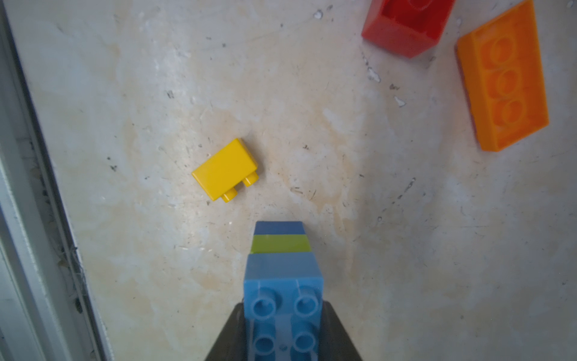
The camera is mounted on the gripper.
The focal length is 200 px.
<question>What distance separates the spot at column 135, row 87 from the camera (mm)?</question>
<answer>Depth: 113 mm.</answer>
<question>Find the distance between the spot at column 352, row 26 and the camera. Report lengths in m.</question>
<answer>I'd estimate 0.111 m.</answer>
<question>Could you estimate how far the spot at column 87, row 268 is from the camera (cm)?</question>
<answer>About 13.8 cm.</answer>
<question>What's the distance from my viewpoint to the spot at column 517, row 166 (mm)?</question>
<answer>Its depth is about 134 mm.</answer>
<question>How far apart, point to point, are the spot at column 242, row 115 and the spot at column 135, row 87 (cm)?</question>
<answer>It's about 6.1 cm.</answer>
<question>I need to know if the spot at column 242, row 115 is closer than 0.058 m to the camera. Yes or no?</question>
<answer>no</answer>
